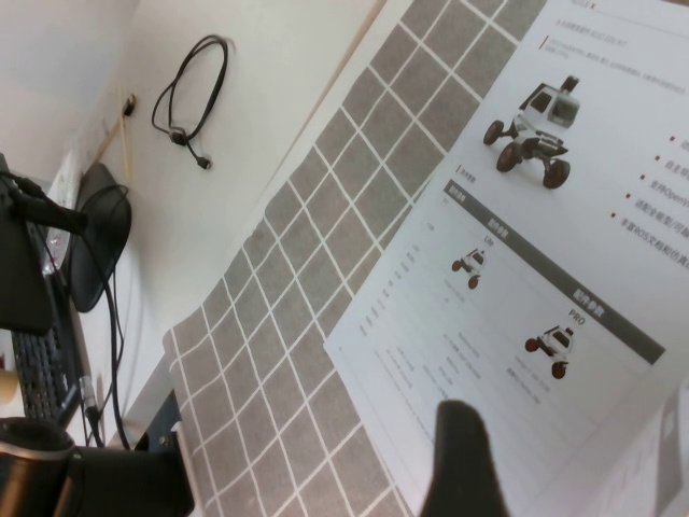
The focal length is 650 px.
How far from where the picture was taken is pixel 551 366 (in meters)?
0.338

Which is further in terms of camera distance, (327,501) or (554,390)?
(327,501)

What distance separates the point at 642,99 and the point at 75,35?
0.908 metres

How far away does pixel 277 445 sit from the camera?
1.614 feet

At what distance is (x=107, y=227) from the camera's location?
2.669 feet

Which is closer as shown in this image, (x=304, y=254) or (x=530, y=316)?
(x=530, y=316)

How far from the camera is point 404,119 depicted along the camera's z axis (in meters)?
0.487

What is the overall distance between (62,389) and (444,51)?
611mm

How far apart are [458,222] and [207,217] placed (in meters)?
0.324

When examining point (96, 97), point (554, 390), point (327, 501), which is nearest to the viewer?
point (554, 390)

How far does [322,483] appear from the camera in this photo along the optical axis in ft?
1.462

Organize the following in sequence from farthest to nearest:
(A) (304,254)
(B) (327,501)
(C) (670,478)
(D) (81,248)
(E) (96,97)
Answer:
(E) (96,97), (D) (81,248), (A) (304,254), (B) (327,501), (C) (670,478)

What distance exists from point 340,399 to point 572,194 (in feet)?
0.673

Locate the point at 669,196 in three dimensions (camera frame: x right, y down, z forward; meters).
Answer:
(0.156, -0.036, 0.315)

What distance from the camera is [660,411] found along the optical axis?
11.56 inches

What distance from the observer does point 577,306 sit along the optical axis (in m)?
0.336

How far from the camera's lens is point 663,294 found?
0.998 feet

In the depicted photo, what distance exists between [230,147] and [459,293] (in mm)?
348

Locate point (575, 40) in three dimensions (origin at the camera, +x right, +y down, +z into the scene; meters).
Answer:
(0.137, -0.137, 0.387)

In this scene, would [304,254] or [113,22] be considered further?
[113,22]

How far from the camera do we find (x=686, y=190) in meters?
0.309

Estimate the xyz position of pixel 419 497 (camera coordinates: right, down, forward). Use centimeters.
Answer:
(4.5, 13.1, 38.3)

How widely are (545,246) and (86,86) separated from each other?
0.919m
